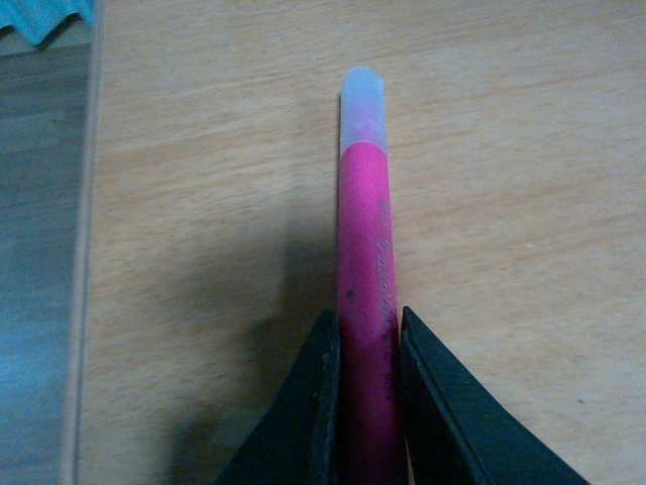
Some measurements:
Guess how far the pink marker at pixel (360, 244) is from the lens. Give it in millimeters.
Approx. 102 mm.
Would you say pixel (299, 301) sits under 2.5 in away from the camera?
No.
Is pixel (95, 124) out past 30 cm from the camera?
No.
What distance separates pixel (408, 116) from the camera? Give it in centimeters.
Approx. 15.4 cm.
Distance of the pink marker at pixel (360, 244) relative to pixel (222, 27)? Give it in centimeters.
Approx. 14.3 cm.
